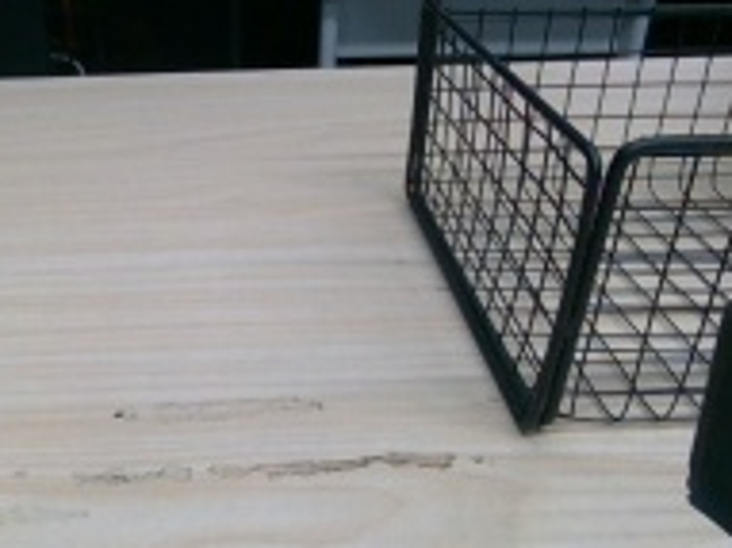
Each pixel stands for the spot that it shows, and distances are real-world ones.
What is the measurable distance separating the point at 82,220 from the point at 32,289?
2.05 inches

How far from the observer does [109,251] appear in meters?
0.30

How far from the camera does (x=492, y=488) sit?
209mm

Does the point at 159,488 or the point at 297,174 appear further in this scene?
the point at 297,174

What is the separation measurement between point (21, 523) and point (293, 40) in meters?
1.91

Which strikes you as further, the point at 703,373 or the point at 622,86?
the point at 622,86

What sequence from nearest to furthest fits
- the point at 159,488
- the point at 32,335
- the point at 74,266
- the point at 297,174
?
the point at 159,488 → the point at 32,335 → the point at 74,266 → the point at 297,174

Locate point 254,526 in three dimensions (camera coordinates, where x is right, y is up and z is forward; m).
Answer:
(-0.026, -0.059, 0.191)

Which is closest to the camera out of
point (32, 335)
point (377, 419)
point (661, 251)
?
point (377, 419)

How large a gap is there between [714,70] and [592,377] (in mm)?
342

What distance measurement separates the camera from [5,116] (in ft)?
1.36

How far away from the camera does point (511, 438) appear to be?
226 mm

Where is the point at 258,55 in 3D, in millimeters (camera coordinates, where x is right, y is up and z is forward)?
(-260, 525, 1986)

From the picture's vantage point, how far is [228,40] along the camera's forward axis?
1951mm

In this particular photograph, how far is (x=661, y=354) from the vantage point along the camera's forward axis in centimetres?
26.2

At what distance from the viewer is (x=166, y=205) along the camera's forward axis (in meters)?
0.33

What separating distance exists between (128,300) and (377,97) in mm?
235

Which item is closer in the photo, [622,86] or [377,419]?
[377,419]

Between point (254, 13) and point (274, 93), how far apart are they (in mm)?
1575

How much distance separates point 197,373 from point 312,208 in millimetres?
115

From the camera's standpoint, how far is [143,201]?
1.100 feet

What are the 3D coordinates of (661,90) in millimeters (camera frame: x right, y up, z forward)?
(160, 102, 495)

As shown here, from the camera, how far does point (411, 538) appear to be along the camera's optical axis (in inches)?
7.61
